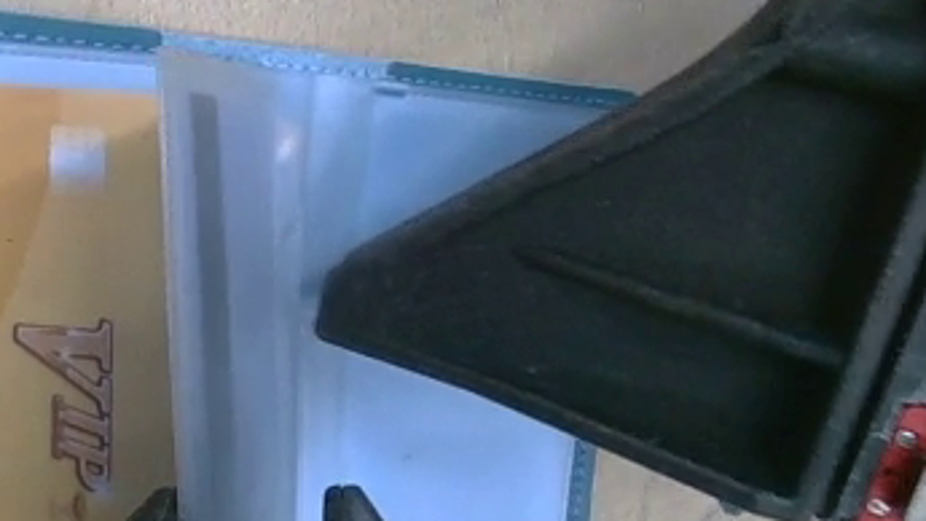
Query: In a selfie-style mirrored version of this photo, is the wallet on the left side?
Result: No
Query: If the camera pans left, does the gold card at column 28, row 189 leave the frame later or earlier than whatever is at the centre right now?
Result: Later
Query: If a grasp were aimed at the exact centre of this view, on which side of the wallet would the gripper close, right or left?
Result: Right
